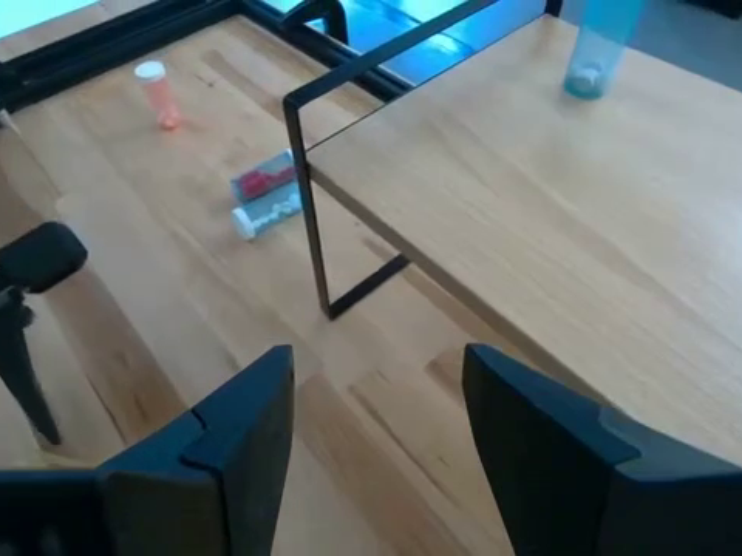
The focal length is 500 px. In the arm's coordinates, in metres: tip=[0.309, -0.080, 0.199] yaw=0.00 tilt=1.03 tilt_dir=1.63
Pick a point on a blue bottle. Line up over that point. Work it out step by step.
Blue bottle: at (599, 48)
Spot straight below the gripper: (393, 462)
Gap right in the picture ≈ 0.111 m
Gap up in the picture ≈ 0.186 m
Picture right, in the arm's axes = (cos(yaw), sin(yaw)) = (cos(0.00), sin(0.00)) = (1.000, 0.000)
Picture up, in the arm's axes = (-sin(yaw), cos(yaw)) = (0.000, 1.000)
Move = gap right × picture right + gap up × picture up = 0.111 × (1.000, 0.000) + 0.186 × (0.000, 1.000) = (0.111, 0.186) m
Target = tip + move = (0.309, -0.080) + (0.111, 0.186) = (0.420, 0.106) m
Distance to move = √(0.111² + 0.186²) = 0.217 m
Lined up before moving (within 0.02 m)? 0.217 ≥ 0.02, so no
